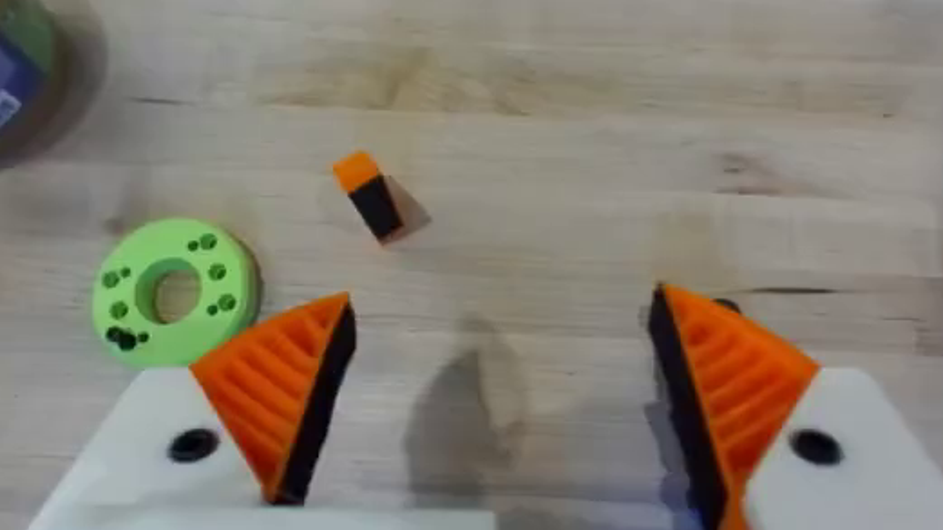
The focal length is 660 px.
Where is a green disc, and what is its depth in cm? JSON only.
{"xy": [178, 243], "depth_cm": 37.7}
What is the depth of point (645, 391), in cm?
37.1
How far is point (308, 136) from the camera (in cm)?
41.4
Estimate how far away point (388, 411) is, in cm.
37.1
